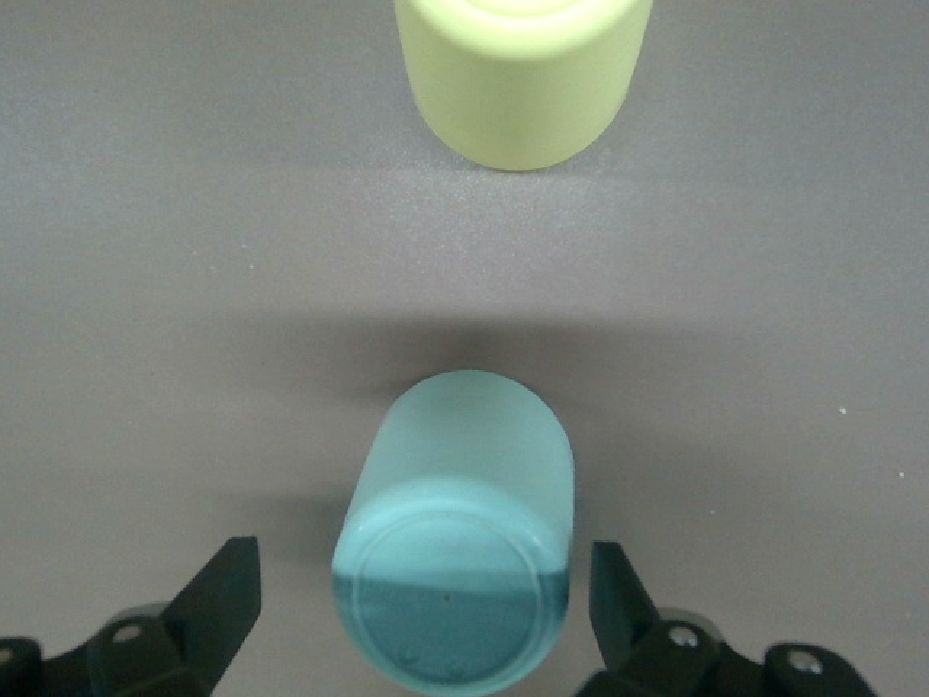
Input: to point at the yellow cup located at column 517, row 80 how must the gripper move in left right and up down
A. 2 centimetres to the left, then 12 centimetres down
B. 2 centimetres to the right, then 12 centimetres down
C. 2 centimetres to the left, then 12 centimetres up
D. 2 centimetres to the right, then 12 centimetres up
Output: D. 2 centimetres to the right, then 12 centimetres up
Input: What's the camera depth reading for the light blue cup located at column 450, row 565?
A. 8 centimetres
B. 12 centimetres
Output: B. 12 centimetres
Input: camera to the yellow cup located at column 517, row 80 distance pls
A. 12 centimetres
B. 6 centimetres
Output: A. 12 centimetres
